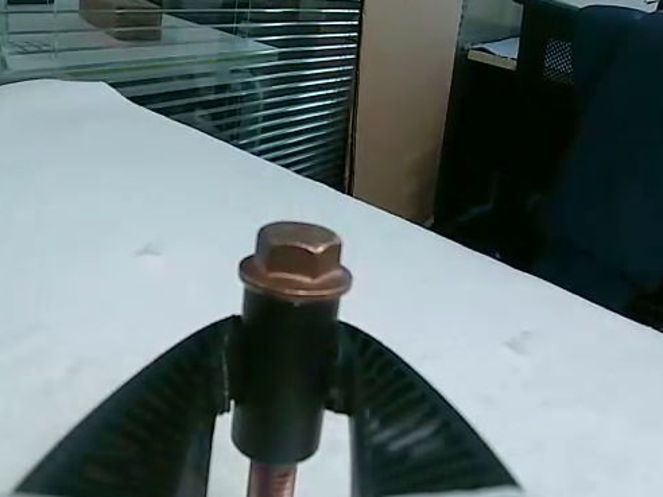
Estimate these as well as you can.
<question>Is the black sleeve at pixel (283, 384) at less than 50 mm from the camera?</question>
<answer>no</answer>
<question>Tell me whether the spot at pixel (441, 32) is closer to the camera than the copper bolt at pixel (291, 260).</question>
<answer>no</answer>
<question>Is the spot at pixel (554, 124) less than 200 mm out from the lens?</question>
<answer>no</answer>
